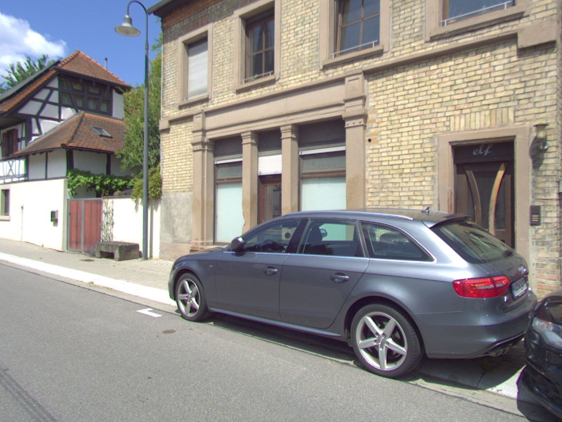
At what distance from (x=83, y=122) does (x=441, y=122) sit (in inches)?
672

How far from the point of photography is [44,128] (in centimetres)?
1810

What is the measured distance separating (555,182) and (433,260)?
323 cm

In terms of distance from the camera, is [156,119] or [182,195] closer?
[182,195]

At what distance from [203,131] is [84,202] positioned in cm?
671

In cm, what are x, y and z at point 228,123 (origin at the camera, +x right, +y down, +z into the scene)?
(-126, -208, 991)

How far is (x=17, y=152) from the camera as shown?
59.2ft

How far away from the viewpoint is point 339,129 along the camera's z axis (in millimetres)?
8102

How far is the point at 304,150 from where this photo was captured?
8.69 meters

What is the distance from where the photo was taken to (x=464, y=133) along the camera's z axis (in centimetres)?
633

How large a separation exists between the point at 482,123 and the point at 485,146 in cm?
39

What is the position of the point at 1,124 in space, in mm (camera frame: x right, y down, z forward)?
(-12547, -3780, 18108)

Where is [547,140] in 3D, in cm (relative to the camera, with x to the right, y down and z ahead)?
(362, -93, 560)

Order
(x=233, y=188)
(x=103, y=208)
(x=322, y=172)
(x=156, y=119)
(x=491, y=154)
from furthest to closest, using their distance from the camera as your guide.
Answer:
1. (x=103, y=208)
2. (x=156, y=119)
3. (x=233, y=188)
4. (x=322, y=172)
5. (x=491, y=154)

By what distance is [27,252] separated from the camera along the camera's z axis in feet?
48.6

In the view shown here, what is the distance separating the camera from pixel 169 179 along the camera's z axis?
451 inches

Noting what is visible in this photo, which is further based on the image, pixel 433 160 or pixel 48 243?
pixel 48 243

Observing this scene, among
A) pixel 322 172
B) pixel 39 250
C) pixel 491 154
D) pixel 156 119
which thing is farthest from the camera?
pixel 39 250

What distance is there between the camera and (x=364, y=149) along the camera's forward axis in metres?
7.38

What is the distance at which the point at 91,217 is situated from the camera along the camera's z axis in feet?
46.5

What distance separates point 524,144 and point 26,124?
1886 centimetres

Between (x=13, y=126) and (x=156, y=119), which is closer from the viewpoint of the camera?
(x=156, y=119)

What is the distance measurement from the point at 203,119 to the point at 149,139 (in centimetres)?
278
